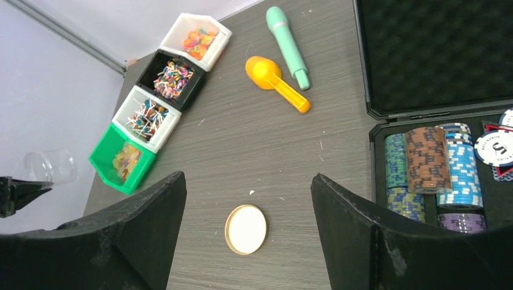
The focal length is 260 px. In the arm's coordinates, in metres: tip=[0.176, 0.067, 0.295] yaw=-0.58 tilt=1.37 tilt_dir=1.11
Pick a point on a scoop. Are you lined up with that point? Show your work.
Scoop: pixel (262, 69)
Spot straight below the gripper: (356, 236)
Error right in the picture ≈ -0.117 m
Error up in the picture ≈ 0.331 m
Picture right, in the arm's axes = (cos(yaw), sin(yaw)) = (cos(-0.58), sin(-0.58)) = (0.836, -0.548)
Picture up, in the arm's axes = (-sin(yaw), cos(yaw)) = (0.548, 0.836)
Move = error right × picture right + error up × picture up = -0.117 × (0.836, -0.548) + 0.331 × (0.548, 0.836) = (0.084, 0.341) m
New position = tip + move = (0.176, 0.067) + (0.084, 0.341) = (0.260, 0.408) m
Distance to move = √(0.084² + 0.341²) = 0.351 m
Lined up (within 0.02 m)? 0.351 ≥ 0.02, so no
